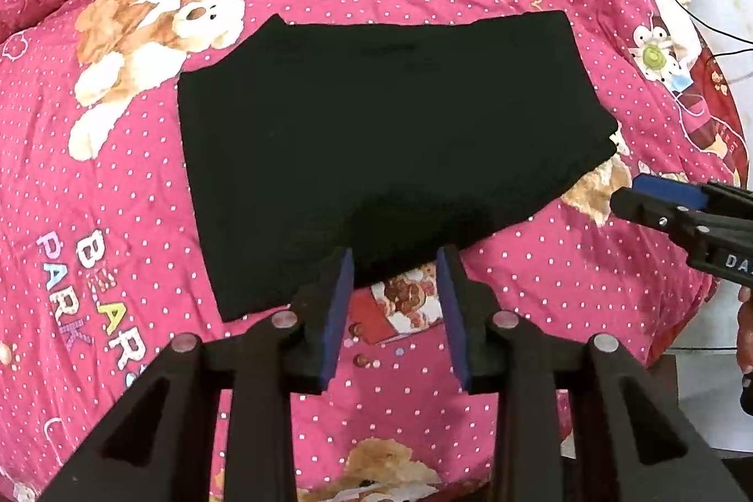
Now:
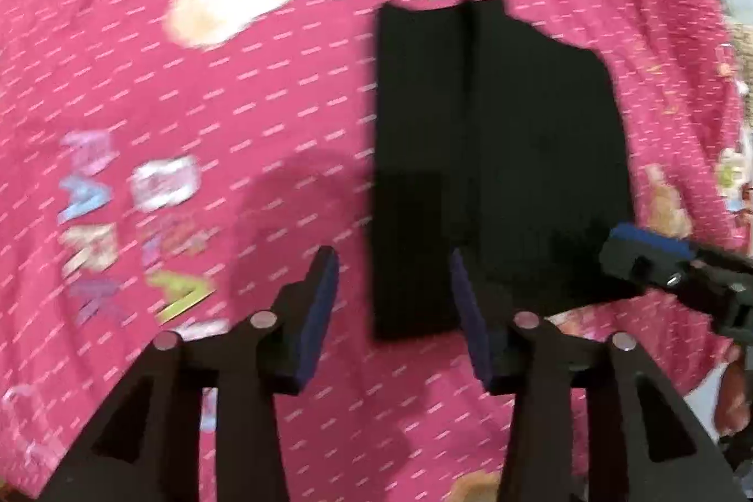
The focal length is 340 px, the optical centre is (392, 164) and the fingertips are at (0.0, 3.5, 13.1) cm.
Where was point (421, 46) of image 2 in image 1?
[209, 97]
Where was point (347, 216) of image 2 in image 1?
[185, 238]
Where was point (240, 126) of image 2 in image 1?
[117, 201]
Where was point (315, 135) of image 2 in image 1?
[157, 190]
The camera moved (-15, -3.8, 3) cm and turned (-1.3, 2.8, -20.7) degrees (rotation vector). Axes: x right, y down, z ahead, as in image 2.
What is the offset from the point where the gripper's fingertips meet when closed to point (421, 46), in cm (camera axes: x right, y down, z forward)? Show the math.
Same point in image 1: (209, 97)
Lens distortion: too large to triangulate
Depth by eye ≈ 20.6 cm
Right of the camera ≈ 1.8 cm
Down from the camera ≈ -7.5 cm
Offset = (right, down, depth) - fingertips = (1.8, -7.5, 20.6) - (0.0, 3.5, 13.1) = (1.8, -11.0, 7.5) cm
Is that point where the fingertips would close? no
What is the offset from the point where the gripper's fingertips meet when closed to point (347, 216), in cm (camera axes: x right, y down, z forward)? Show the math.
Same point in image 1: (185, 238)
Lens distortion: too large to triangulate
Depth by eye ≈ 18.0 cm
Right of the camera = (x - centre x) · depth / focal length = (347 - 392) · 18.0 / 340 = -2.4 cm
Down from the camera = (y - centre y) · depth / focal length = (216 - 164) · 18.0 / 340 = 2.8 cm
Offset = (right, down, depth) - fingertips = (-2.4, 2.8, 18.0) - (0.0, 3.5, 13.1) = (-2.4, -0.7, 4.9) cm
Is that point where the fingertips would close? no
